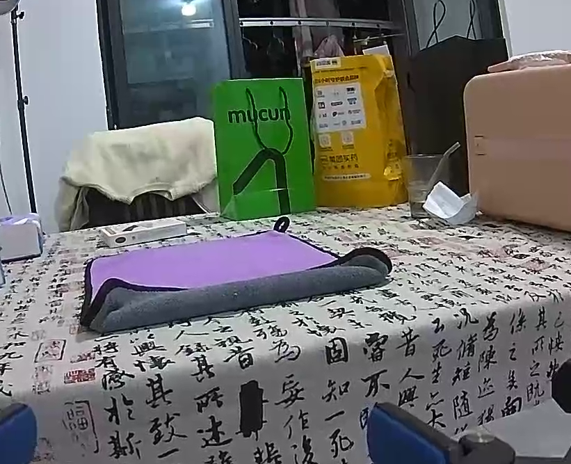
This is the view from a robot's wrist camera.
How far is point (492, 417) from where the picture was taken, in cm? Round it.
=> 42 cm
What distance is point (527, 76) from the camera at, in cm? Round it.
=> 67 cm
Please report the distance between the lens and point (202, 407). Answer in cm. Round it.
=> 33 cm
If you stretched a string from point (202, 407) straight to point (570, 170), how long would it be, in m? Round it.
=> 0.57 m
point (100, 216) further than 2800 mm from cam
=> no
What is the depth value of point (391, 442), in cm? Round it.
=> 12 cm
